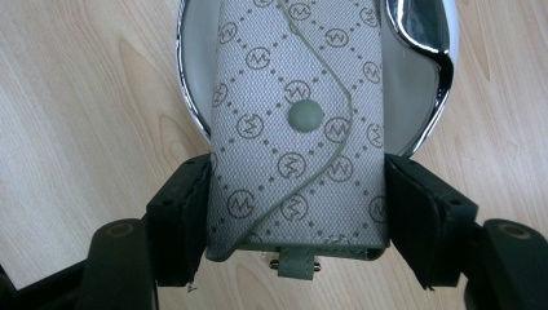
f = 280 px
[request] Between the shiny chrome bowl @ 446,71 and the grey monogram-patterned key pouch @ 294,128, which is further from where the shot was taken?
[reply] The shiny chrome bowl
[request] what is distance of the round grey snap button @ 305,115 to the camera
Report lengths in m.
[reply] 0.083 m
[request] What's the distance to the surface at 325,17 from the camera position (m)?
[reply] 0.092 m
